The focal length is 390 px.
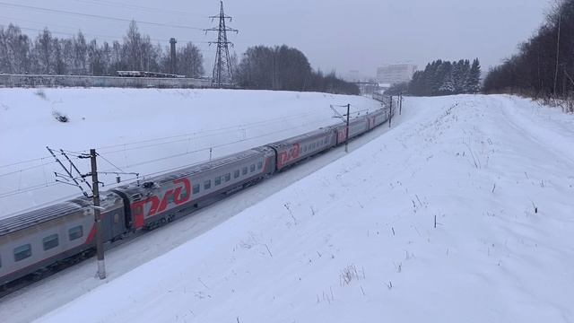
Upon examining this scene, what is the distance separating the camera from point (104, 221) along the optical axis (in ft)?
54.4

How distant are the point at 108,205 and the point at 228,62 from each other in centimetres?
4779

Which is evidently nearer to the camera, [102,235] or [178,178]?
[102,235]

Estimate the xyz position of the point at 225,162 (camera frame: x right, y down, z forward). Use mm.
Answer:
(-3834, 84, 24516)

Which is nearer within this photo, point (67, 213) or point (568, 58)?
point (67, 213)

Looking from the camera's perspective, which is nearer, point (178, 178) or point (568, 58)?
point (178, 178)

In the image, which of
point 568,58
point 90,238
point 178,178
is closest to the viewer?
point 90,238

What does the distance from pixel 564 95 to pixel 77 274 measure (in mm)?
40608

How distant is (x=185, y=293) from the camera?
9.14 meters

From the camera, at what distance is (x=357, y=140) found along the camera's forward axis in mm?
51625

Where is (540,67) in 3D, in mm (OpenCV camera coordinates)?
(33214, -12286, 51500)

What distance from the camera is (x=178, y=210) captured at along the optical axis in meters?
20.8

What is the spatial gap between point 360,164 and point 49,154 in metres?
19.4

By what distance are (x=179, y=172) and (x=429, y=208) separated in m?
16.4

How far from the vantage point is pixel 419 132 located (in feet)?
88.9

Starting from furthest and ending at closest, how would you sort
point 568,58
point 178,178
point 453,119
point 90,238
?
point 568,58
point 453,119
point 178,178
point 90,238

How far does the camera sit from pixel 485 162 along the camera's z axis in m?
11.9

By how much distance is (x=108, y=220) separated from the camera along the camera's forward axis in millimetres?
16750

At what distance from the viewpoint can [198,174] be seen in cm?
2192

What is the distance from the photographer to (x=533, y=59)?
184 feet

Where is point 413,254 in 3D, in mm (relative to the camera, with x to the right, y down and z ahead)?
(2000, 1463, 6191)

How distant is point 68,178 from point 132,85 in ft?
79.2

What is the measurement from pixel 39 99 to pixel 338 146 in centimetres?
2972
